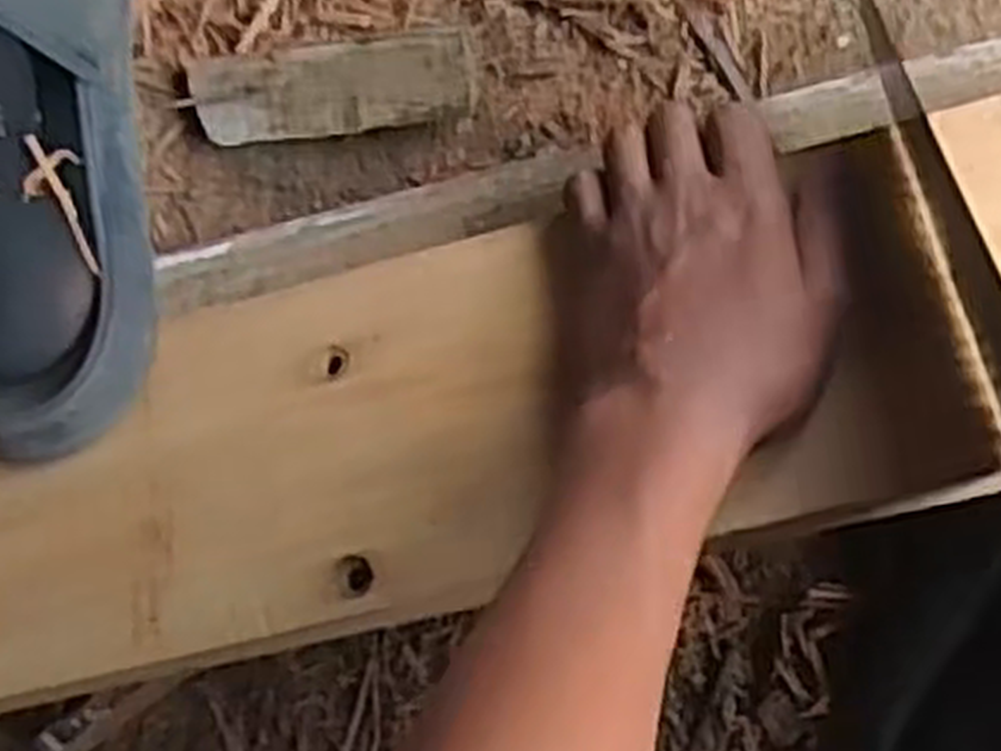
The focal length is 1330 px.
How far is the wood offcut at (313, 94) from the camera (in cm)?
58.2
